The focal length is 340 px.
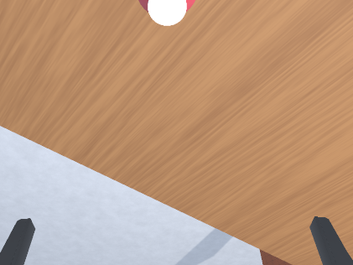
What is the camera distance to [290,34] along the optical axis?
424 millimetres

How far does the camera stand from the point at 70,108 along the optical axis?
49.3 centimetres

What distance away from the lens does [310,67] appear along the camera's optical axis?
45.8 centimetres

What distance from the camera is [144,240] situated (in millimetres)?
2068

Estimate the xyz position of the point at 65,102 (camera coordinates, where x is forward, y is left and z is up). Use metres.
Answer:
(0.486, 0.158, 0.043)

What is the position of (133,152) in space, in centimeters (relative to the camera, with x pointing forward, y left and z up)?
(55.9, 7.0, -3.2)

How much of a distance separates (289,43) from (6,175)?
156.7cm

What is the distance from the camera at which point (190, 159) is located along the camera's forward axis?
0.574 meters

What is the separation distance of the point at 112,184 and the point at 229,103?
4.235 ft

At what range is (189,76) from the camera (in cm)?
46.2

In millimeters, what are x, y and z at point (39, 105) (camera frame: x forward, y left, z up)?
(489, 198, 38)

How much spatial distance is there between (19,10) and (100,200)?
1.491 metres

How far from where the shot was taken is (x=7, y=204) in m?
1.785

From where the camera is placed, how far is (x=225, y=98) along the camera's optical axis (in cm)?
48.9

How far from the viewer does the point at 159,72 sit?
1.496 feet
